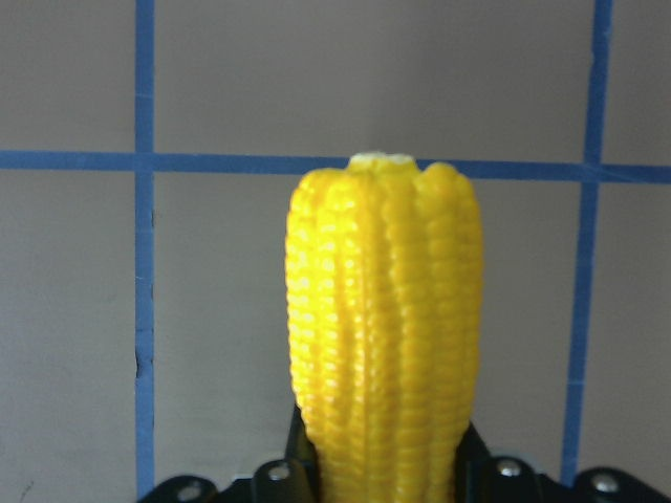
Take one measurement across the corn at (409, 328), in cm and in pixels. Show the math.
Physical size ≈ 4.8 cm
Edges: (288, 328), (478, 328)
Size in pixels = 478 - 288 = 190 px
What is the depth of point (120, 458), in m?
0.26
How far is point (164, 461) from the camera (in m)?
0.26
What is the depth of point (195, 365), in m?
0.26
